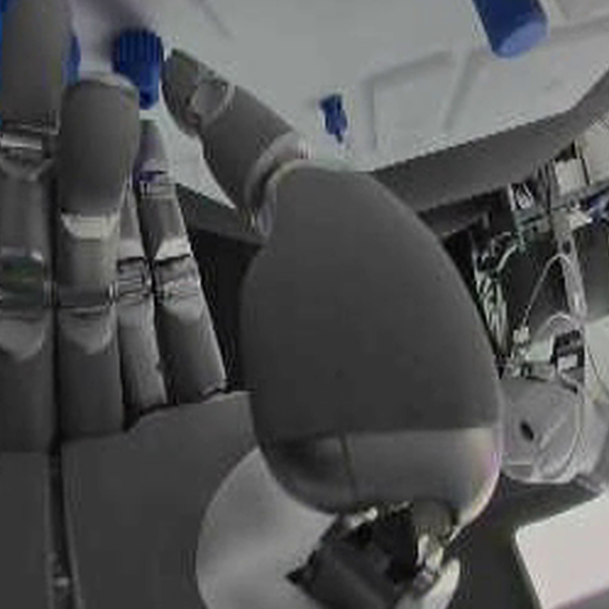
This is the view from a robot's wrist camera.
Compared with the surface at <245, 6>, the surface at <390, 20> is farther from the lens by 2.4 cm.
The camera's distance to the surface at <409, 91> comes out to 17.4 cm.
The surface at <125, 67> and the surface at <277, 99> sit about 9.0 cm from each other.
From the viewpoint of this photo, the surface at <326, 30> is 11.8 cm away.
